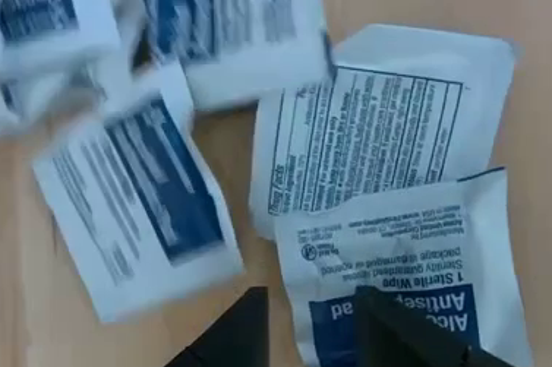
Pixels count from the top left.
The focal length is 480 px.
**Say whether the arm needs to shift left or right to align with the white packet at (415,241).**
right

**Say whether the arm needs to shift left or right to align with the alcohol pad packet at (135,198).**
left

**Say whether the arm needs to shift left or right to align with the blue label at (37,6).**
left

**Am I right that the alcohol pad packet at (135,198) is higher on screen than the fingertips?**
yes

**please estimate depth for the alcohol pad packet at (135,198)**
approximately 11.7 cm

